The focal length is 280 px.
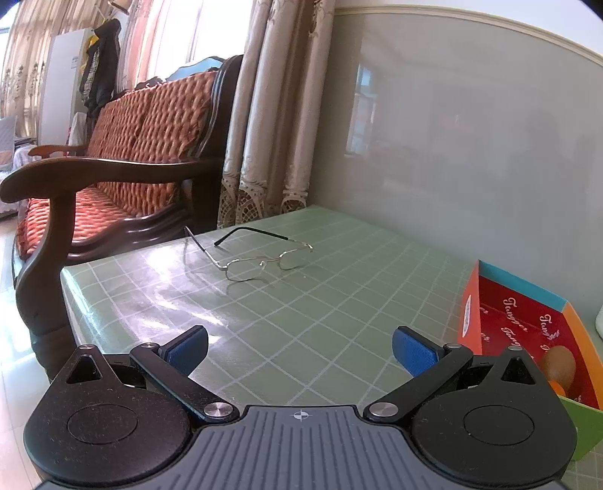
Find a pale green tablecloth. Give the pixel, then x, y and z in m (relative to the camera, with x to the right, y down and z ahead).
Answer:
[339,302], at (0.040, 0.043, 0.291)

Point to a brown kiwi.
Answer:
(560, 364)

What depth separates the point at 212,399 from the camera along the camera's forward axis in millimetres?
64

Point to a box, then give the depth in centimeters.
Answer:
(528, 321), 29.5 centimeters

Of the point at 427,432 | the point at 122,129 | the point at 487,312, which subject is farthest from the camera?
the point at 122,129

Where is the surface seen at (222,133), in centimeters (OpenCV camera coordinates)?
(-21.1, -34.0, 67.3)

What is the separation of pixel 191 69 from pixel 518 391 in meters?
1.11

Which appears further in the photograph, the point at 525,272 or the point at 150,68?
the point at 150,68

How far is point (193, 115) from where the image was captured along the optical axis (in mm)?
673

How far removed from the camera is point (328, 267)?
0.36 meters

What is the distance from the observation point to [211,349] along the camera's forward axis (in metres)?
0.20

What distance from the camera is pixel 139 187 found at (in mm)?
826

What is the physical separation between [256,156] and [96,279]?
44.1 cm

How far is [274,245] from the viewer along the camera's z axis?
0.39 metres

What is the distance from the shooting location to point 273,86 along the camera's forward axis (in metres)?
0.53

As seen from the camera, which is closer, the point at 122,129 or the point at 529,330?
the point at 529,330

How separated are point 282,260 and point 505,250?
43.9cm

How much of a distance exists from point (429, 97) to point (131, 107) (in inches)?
47.86

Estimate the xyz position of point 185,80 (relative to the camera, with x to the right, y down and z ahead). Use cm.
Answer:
(-37.6, -58.4, 71.8)

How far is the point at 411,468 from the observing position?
0.04 metres
